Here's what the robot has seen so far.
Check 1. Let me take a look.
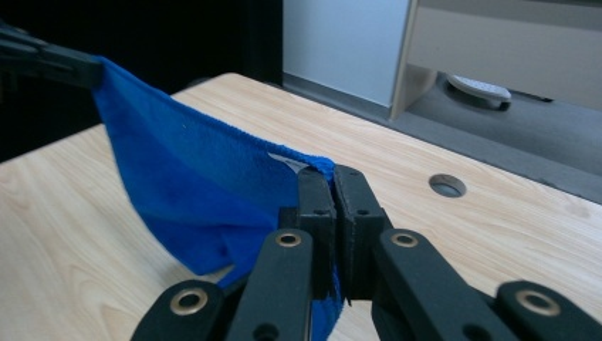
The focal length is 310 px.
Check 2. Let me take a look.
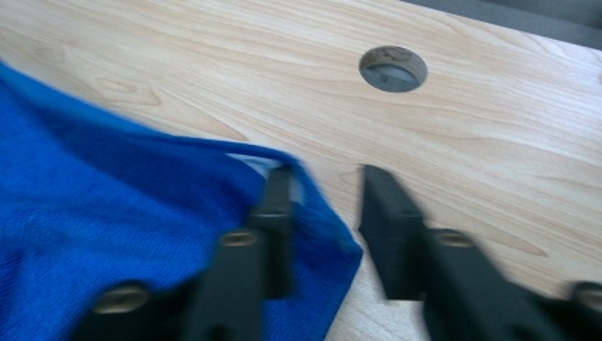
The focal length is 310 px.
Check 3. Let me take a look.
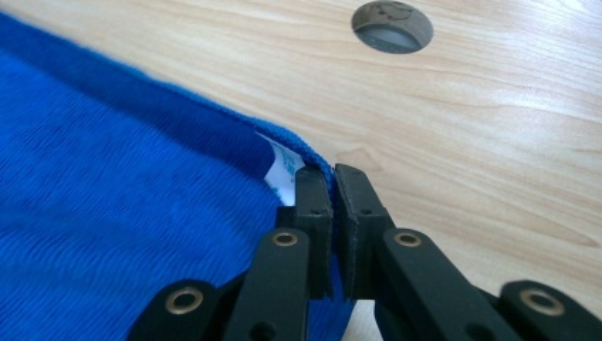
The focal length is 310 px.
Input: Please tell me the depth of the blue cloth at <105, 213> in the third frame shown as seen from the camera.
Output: I'd estimate 0.4 feet.
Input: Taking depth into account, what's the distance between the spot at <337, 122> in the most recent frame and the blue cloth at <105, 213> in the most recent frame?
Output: That's roughly 0.3 feet.
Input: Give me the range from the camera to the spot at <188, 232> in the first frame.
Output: 1.0 feet from the camera.
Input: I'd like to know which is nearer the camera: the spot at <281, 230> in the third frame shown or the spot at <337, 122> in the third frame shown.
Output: It's the spot at <281, 230> in the third frame shown.
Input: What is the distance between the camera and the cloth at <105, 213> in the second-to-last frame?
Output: Roughly 0.6 feet.
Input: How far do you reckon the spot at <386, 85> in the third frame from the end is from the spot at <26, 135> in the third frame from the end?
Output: It comes to 4.9 feet.
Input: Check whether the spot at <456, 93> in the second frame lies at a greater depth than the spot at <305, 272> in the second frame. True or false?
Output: True.
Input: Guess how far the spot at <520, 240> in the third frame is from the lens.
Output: Its depth is about 0.4 feet.
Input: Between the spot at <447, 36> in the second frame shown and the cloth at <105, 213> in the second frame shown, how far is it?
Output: Close to 0.9 feet.
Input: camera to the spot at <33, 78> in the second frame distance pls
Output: Maybe 0.7 feet.
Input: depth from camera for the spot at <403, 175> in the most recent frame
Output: Roughly 0.5 feet from the viewpoint.
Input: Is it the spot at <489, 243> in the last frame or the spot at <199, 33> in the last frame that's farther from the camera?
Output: It would be the spot at <199, 33> in the last frame.
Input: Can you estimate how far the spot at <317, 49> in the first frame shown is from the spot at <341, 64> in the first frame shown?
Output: The distance is about 0.6 feet.
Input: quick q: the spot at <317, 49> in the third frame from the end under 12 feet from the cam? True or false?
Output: True.
